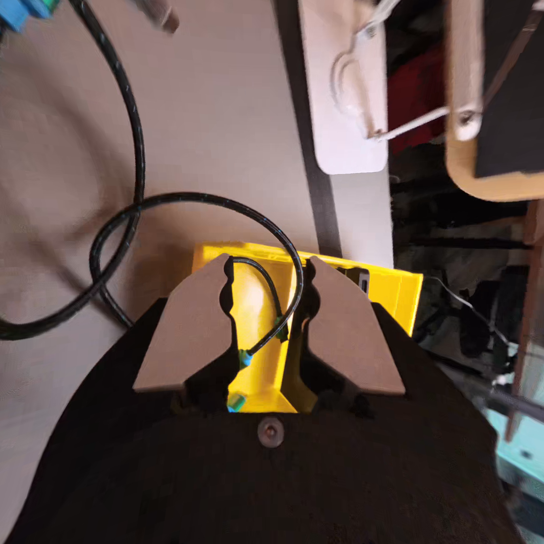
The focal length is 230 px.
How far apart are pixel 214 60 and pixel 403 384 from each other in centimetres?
31.6

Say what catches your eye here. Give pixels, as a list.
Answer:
- thin black cable [141, 147]

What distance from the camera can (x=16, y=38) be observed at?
161 millimetres

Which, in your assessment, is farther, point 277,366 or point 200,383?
point 277,366

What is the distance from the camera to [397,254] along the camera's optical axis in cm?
172.5

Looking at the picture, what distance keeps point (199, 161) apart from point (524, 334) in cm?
170.1

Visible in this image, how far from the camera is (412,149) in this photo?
5.510 feet

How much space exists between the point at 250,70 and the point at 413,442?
0.338m

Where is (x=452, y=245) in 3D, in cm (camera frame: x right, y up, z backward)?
(124.5, 18.1, -157.9)

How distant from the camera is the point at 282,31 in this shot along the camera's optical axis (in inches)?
10.66

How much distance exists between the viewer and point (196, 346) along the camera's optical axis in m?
0.072

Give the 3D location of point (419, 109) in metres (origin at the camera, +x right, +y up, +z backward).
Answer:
(0.806, 0.891, -1.250)

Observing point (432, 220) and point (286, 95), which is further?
point (432, 220)

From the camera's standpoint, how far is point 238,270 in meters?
0.276

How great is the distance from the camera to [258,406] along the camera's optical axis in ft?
0.949

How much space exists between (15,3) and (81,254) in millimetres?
148

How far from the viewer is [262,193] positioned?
0.282 meters

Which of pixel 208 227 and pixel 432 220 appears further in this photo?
pixel 432 220
